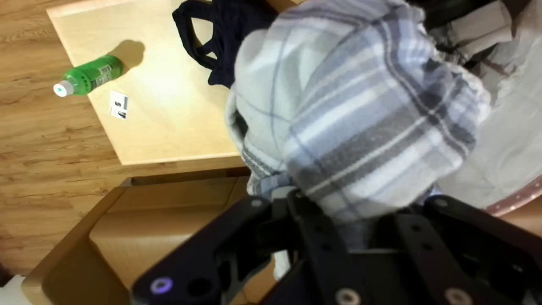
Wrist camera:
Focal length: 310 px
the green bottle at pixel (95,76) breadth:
0.061 metres
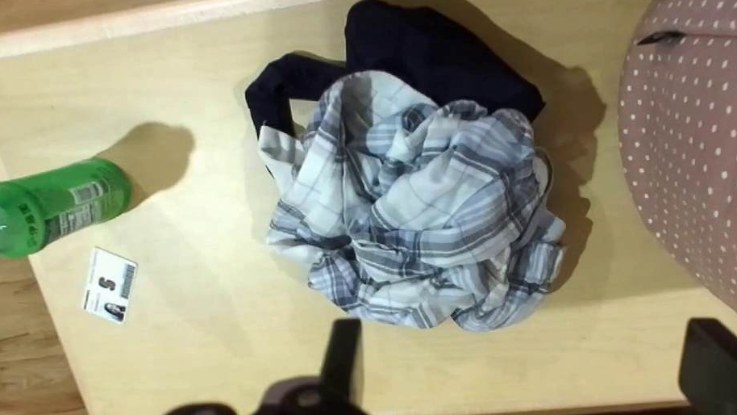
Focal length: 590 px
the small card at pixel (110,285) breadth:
0.055 metres
